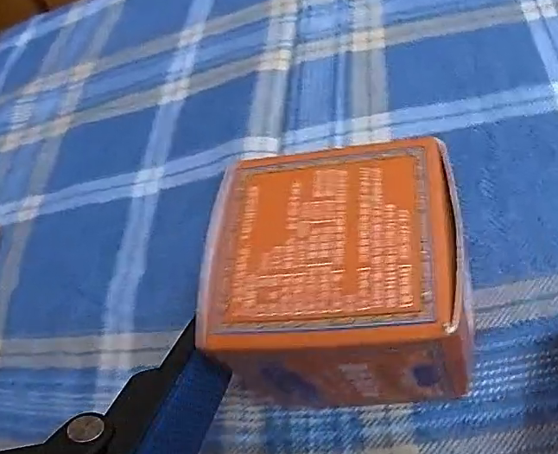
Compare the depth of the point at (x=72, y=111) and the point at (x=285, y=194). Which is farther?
For the point at (x=72, y=111) versus the point at (x=285, y=194), the deeper object is the point at (x=72, y=111).
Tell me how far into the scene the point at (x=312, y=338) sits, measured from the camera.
From the viewpoint of this photo, the point at (x=312, y=338) is 91mm away.
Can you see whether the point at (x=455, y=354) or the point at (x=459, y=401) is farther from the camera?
Looking at the point at (x=455, y=354) and the point at (x=459, y=401), the one further back is the point at (x=459, y=401).
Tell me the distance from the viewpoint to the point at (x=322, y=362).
From the viewpoint of this photo, the point at (x=322, y=362) is 96mm away.
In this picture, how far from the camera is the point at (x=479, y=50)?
Seen from the camera, the point at (x=479, y=50) lies at a depth of 171mm.
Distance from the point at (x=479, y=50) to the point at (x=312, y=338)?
As the crow flies, the point at (x=312, y=338) to the point at (x=479, y=50) is 130mm.
